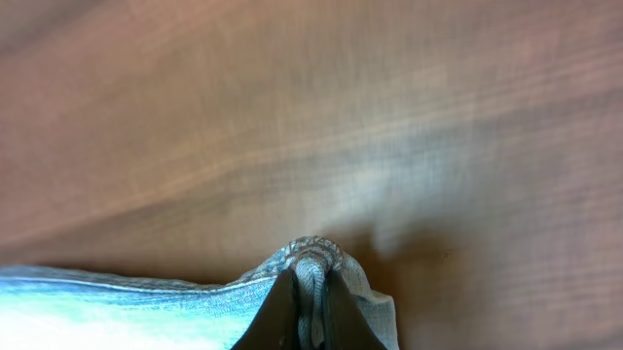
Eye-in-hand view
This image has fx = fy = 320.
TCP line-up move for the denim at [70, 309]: left: 0.14 meters and down: 0.08 meters
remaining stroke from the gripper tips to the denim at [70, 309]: 0.06 meters
